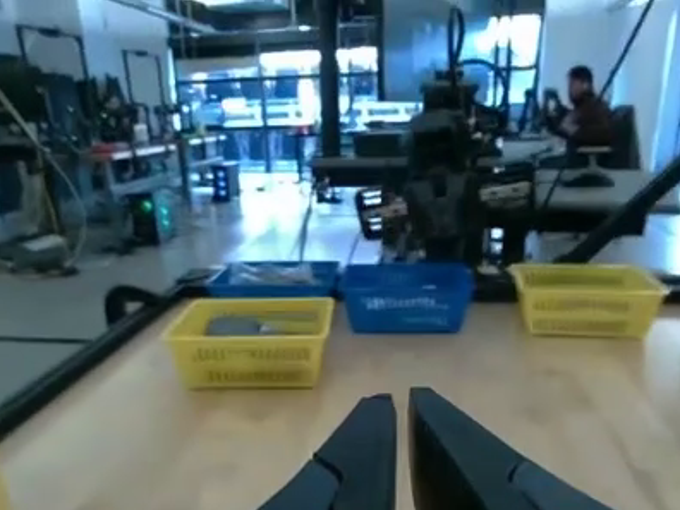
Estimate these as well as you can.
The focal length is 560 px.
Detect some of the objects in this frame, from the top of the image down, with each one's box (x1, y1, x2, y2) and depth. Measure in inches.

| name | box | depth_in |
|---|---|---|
| blue plastic basket | [208, 261, 340, 299] | 28.1 |
| yellow plastic basket | [510, 264, 668, 338] | 23.2 |
| yellow plastic basket | [161, 297, 335, 388] | 20.2 |

